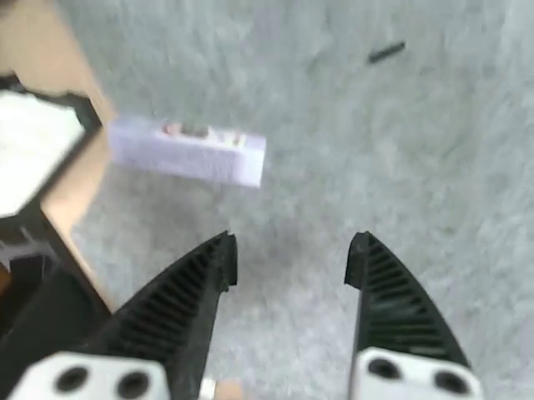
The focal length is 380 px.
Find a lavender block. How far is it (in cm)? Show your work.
Position in the image: (188, 150)
Endpoints: (109, 138), (263, 160)
Size in pixels = sqrt((263 - 109)**2 + (160 - 138)**2) = 156 px
Actual size ~ 6.3 cm
Distance = focal length * actual size / size in pixels = 380 * 6.3 / 156 = 15.3 cm
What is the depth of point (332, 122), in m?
0.14
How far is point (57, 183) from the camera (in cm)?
16.8
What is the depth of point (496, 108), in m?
0.14
